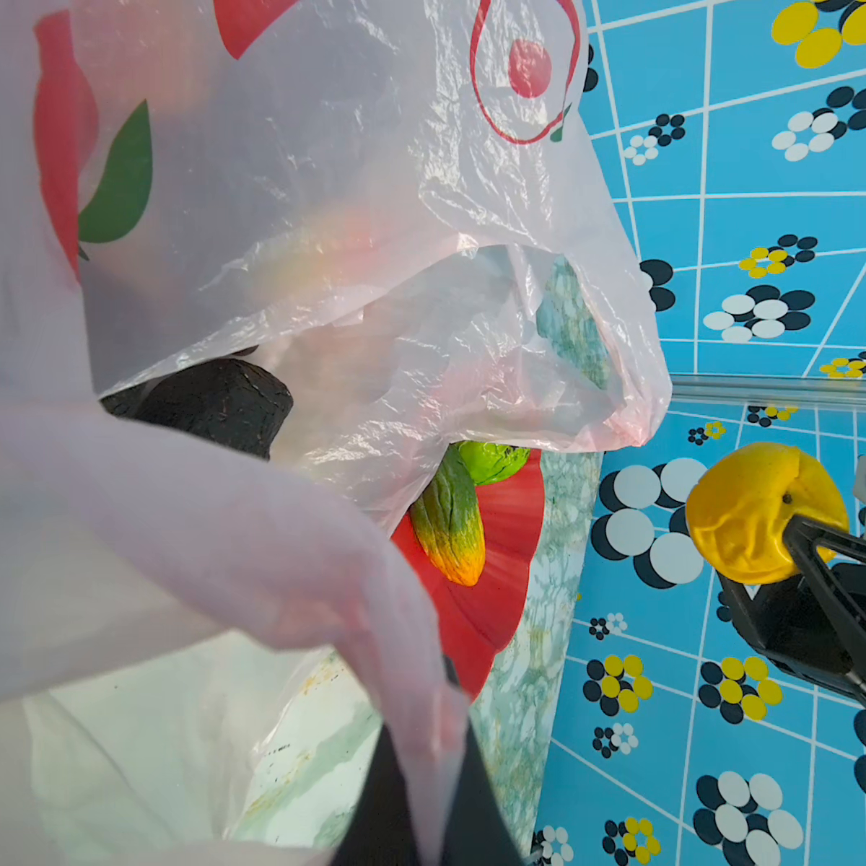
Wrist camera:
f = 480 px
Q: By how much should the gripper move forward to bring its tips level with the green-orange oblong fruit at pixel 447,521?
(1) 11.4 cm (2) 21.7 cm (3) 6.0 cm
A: 2
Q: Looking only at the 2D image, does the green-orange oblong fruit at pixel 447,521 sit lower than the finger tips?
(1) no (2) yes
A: 1
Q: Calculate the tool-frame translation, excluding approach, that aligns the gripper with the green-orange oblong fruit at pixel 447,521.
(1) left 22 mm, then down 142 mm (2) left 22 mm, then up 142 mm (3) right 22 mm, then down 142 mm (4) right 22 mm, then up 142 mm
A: 3
